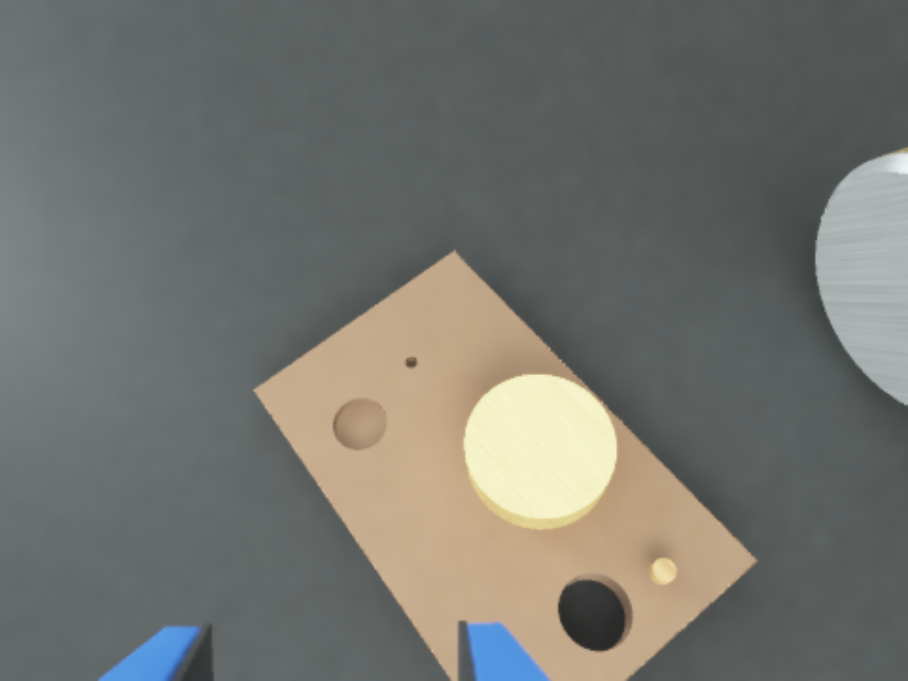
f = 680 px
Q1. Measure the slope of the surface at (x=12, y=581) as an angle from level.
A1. 0 deg

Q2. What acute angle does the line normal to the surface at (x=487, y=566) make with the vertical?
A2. 0 deg

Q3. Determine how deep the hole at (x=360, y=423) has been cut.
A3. 0.4 cm

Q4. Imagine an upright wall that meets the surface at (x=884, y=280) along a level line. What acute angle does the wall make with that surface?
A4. 0 deg

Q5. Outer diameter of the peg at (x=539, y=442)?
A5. 4.7 cm

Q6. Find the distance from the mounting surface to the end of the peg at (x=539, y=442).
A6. 1.5 cm

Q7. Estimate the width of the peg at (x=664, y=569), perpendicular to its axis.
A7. 0.7 cm

